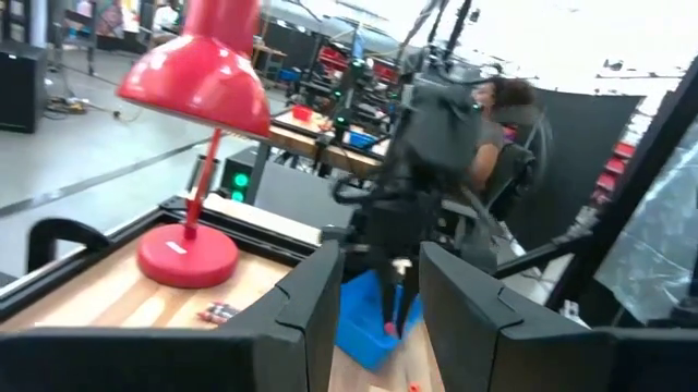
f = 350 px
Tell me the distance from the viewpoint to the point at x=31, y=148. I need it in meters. Approximately 2.556 m.
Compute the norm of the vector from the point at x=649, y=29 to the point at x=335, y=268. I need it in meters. Looks like 5.402 m.
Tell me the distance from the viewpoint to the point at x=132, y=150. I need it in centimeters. I'd say 310.2 cm.
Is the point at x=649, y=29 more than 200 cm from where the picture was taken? Yep
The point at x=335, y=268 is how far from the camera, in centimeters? 8.5 cm, roughly.
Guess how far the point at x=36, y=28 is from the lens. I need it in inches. That's 130.8 in.
